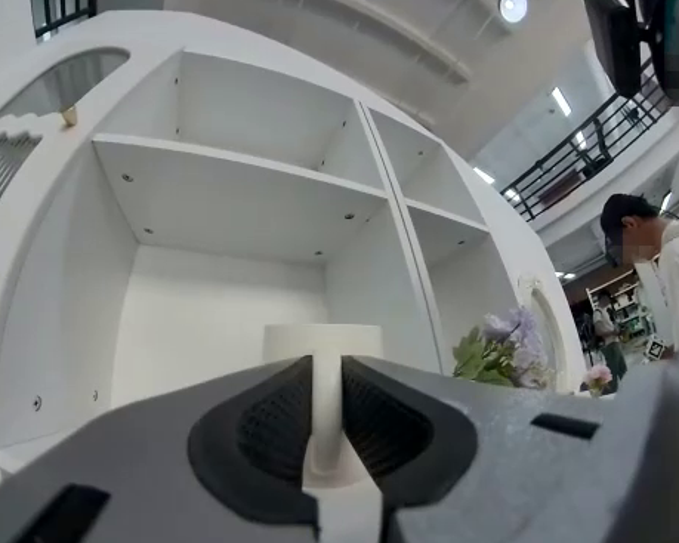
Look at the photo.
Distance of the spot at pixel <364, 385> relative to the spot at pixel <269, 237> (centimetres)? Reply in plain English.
Close to 31.3cm.
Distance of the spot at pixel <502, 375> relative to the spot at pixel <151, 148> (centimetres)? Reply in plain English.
Close to 52.1cm.
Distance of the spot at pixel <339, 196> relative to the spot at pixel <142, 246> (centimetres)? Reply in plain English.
Close to 37.2cm.
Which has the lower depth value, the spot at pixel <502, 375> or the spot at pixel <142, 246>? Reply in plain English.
The spot at pixel <502, 375> is nearer.
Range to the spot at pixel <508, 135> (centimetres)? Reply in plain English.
The depth is 353.1cm.
